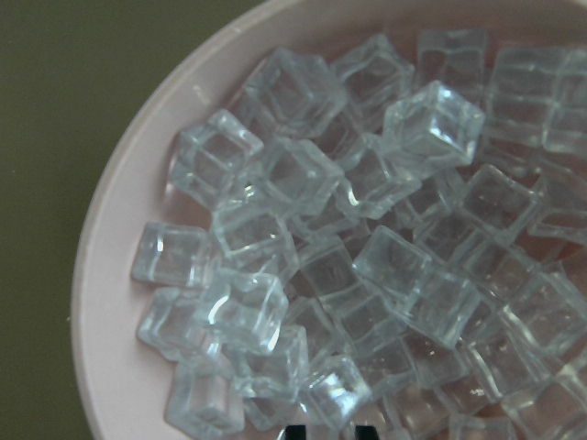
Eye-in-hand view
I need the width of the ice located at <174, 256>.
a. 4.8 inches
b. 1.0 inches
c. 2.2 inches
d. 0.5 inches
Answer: b
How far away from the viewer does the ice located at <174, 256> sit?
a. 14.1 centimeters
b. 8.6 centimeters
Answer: a
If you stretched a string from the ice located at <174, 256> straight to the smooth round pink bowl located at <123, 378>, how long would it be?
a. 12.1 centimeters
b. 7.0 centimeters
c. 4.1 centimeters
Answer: c
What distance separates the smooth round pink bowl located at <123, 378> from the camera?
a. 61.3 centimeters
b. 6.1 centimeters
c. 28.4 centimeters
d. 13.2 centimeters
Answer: d
